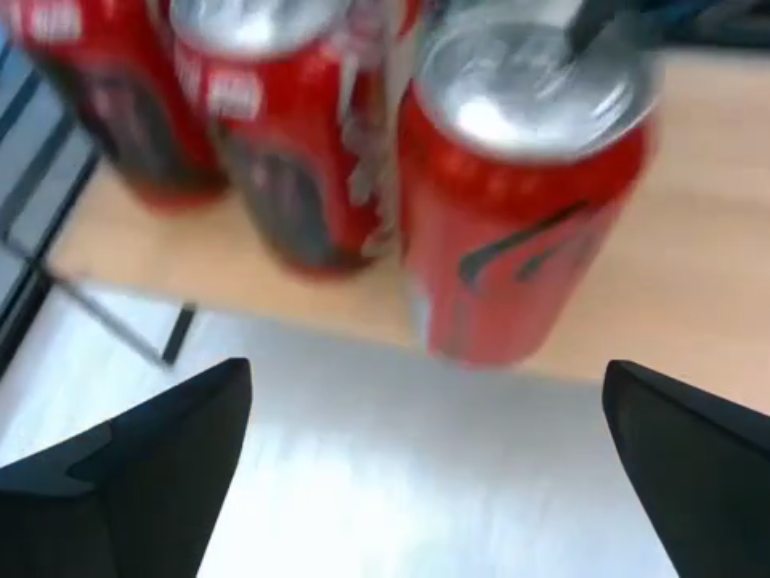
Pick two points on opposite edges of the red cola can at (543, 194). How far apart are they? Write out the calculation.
Actual size ~ 5.7 cm
Opposite edges: (400, 174), (621, 205)
Size in pixels = sqrt((621 - 400)**2 + (205 - 174)**2) = 223 px
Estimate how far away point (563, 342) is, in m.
0.22
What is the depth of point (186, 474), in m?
0.08
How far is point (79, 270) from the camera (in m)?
0.26
